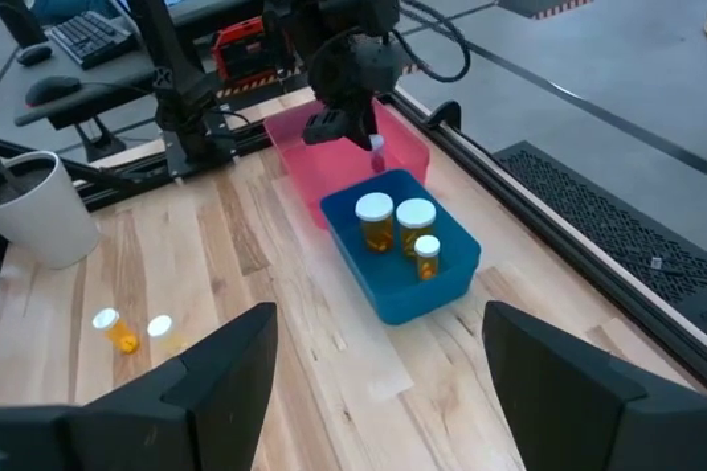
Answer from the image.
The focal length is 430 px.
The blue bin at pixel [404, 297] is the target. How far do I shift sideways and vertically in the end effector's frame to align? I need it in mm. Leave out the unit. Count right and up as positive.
64, -159
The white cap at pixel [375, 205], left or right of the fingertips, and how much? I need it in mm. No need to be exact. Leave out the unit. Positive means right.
42
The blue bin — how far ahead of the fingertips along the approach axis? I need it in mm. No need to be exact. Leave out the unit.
306
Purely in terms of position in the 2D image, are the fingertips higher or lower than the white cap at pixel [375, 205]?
lower
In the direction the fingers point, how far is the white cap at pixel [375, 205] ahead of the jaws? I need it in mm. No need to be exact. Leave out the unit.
420
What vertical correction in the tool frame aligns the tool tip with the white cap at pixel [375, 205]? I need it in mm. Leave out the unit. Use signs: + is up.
-92
